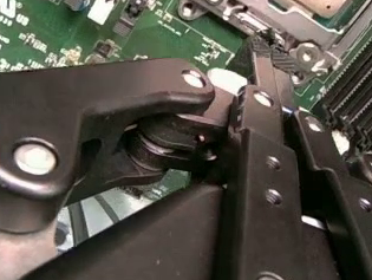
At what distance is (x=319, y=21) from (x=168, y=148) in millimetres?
102

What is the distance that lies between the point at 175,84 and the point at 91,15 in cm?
7.9

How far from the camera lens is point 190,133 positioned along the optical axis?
115 mm

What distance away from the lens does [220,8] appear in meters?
0.18

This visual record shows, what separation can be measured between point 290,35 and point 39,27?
0.10 meters

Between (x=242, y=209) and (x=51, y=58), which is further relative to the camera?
(x=51, y=58)

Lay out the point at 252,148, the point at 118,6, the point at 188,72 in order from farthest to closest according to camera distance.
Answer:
1. the point at 118,6
2. the point at 188,72
3. the point at 252,148

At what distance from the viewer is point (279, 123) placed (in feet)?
0.39

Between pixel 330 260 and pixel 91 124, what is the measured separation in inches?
2.01

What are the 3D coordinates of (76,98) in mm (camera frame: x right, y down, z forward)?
(-20, -8, 88)

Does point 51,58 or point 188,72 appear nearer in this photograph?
point 188,72

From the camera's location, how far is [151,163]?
4.43 inches

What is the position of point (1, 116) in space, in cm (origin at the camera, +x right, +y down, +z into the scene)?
(-2.9, -0.4, 7.6)

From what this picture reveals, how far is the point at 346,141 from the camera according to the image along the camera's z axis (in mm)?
199

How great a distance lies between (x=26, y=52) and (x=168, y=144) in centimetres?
11.7

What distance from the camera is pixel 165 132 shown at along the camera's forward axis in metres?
0.11

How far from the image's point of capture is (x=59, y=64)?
20.5cm

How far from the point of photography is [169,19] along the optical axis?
7.51 inches

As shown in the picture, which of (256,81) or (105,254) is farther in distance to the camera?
(256,81)

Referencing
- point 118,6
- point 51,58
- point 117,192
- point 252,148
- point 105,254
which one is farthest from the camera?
point 117,192

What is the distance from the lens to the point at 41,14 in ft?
0.63

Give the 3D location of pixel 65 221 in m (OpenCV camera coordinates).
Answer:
(-0.065, 0.044, 0.266)
